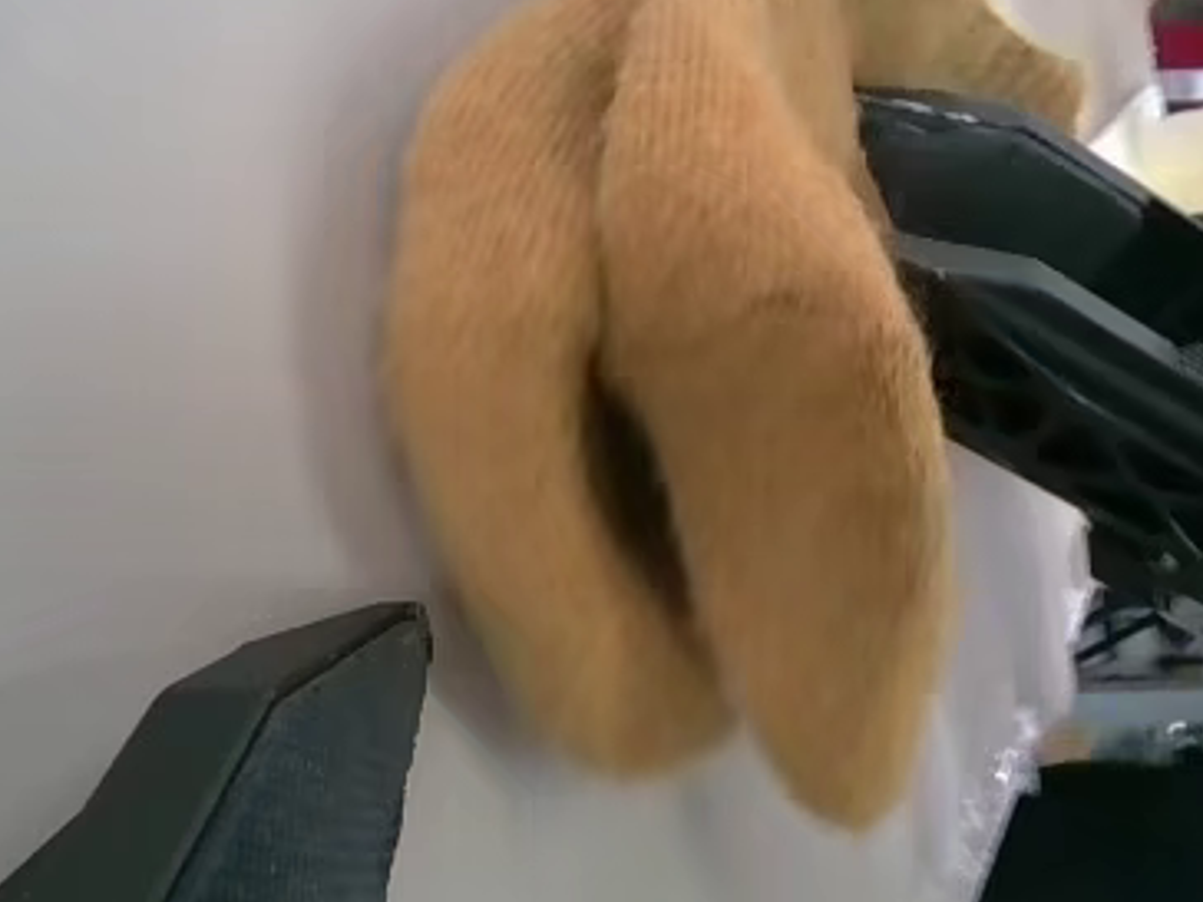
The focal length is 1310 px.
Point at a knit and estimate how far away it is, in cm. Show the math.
Position in the image: (662, 411)
Endpoints: (403, 189), (908, 309)
Size in pixels = √((908 − 403)² + (309 − 189)²) = 519 px
Physical size ≈ 4.0 cm
Depth = focal length × physical size ÷ size in pixels = 1310 × 4.0 ÷ 519 = 10.1 cm
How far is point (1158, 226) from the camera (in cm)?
19.3
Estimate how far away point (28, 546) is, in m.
0.076
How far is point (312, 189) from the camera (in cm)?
9.6
